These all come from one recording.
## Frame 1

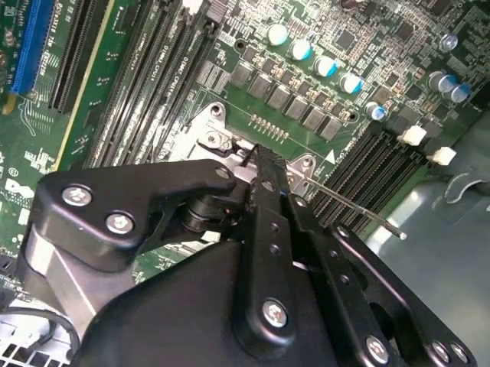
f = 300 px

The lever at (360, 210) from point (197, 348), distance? Somewhere around 145 millimeters.
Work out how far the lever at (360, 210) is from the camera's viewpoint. It's about 179 millimeters away.
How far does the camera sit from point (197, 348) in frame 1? Approximately 57 millimeters.
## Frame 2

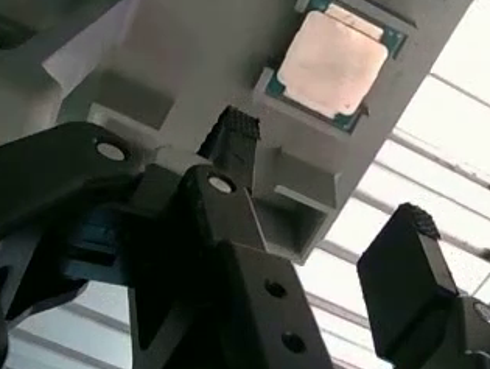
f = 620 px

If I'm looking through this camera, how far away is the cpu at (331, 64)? The camera is 289 millimeters from the cpu at (331, 64).
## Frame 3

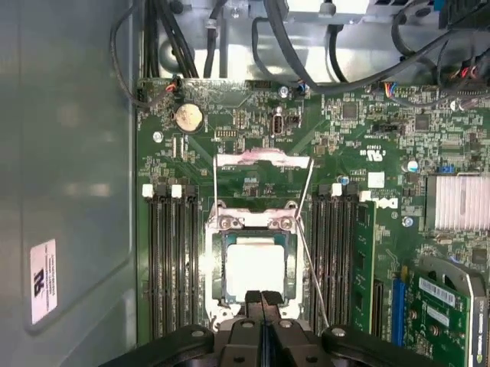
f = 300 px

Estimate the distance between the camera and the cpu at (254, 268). 229 millimeters from the camera.
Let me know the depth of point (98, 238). Roughly 173 millimeters.
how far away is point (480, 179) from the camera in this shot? Close to 234 millimeters.
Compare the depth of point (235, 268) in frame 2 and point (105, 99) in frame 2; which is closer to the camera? The closer one is point (235, 268) in frame 2.
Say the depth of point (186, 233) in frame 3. Roughly 233 millimeters.
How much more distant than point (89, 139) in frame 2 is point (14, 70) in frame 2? by 70 millimeters
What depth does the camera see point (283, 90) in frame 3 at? Approximately 232 millimeters.
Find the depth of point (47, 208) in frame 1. About 65 millimeters from the camera.
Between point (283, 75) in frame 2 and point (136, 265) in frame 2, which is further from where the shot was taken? Probably point (283, 75) in frame 2.
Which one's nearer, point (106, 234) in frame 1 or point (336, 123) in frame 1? Point (106, 234) in frame 1, by the look of it.
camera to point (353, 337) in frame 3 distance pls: Maybe 99 millimeters.
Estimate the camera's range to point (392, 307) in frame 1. I'd say 99 millimeters.
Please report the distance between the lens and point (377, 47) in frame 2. It's roughly 283 millimeters from the lens.
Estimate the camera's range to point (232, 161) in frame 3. 228 millimeters.
